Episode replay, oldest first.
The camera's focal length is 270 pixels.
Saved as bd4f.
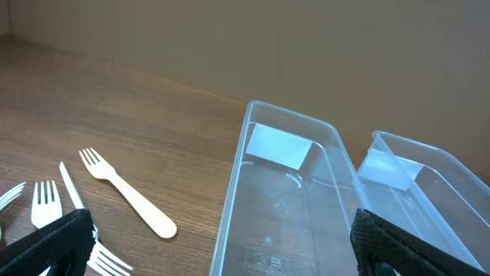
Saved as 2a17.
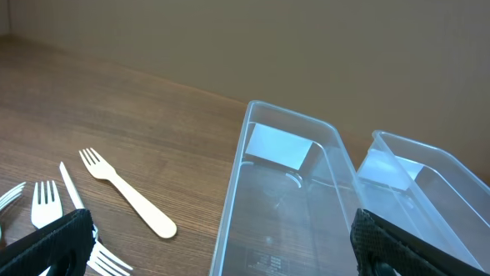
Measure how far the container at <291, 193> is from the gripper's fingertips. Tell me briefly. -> Approximately 0.321 m.
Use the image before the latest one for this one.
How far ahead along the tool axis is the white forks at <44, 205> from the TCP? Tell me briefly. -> Roughly 0.137 m.
